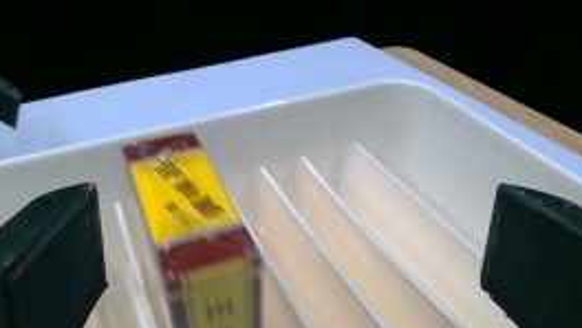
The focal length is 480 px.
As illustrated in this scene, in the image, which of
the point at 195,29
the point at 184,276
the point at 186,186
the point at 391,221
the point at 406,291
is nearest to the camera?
the point at 184,276

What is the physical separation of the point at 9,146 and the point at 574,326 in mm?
396

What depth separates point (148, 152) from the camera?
0.458ft

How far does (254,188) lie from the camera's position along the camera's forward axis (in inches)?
9.76

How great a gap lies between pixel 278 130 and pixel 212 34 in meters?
0.804

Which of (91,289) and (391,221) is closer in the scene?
(91,289)

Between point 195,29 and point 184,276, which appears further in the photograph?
point 195,29

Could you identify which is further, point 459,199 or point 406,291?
point 459,199

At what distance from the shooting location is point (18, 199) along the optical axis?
0.656 feet

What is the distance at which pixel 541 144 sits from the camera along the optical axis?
394 mm

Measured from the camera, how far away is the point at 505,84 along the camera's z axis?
1327 mm

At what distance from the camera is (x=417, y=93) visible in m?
0.261

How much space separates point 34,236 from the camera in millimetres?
71

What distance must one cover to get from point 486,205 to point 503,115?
0.238 metres

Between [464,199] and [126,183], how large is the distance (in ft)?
0.537

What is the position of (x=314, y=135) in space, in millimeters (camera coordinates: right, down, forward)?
(12, -15, 255)

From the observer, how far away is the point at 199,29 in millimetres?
970

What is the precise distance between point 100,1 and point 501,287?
885mm

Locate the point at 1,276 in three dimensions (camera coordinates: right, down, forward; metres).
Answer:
(-0.039, 0.015, 0.060)

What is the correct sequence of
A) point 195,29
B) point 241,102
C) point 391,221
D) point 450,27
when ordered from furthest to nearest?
point 450,27
point 195,29
point 241,102
point 391,221

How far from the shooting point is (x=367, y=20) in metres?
1.223

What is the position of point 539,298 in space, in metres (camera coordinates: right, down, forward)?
(0.044, 0.024, 0.088)

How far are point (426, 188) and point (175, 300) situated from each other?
18.8 centimetres
